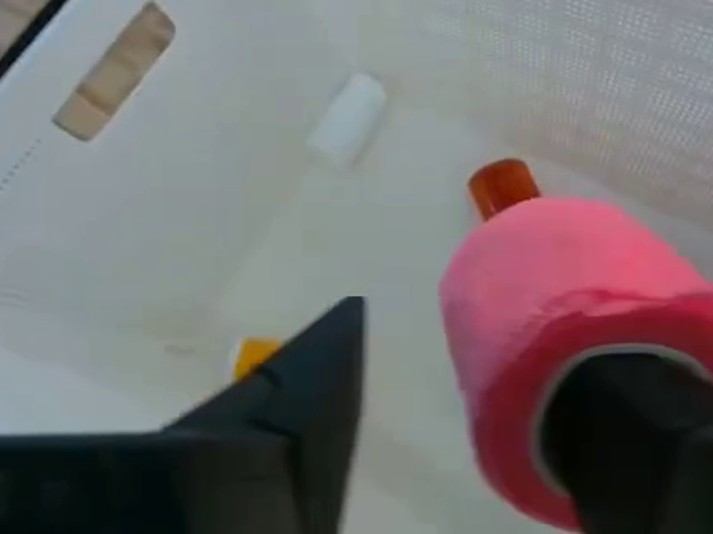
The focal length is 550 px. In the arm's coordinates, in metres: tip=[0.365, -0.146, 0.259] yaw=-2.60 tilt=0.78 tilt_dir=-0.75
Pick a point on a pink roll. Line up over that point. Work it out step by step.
Pink roll: pixel (595, 337)
Going straight down, the gripper lands at: (535, 416)
Offset right in the picture ≈ 0.024 m
Offset up in the picture ≈ -0.006 m (as if seen from straight overhead; perspective puts the point's pixel above the landing spot)
Picture right, in the arm's axes = (cos(yaw), sin(yaw)) = (cos(-2.60), sin(-2.60)) = (-0.857, -0.516)
Picture up, in the arm's axes = (-sin(yaw), cos(yaw)) = (0.516, -0.857)
Move = offset right × picture right + offset up × picture up = 0.024 × (-0.857, -0.516) + (-0.006) × (0.516, -0.857) = (-0.024, -0.007) m
Target = tip + move = (0.365, -0.146) + (-0.024, -0.007) = (0.341, -0.153) m
Distance to move = √((-0.024)² + (-0.007)²) = 0.025 m
Lined up already (within 0.02 m)? 0.025 ≥ 0.02, so no
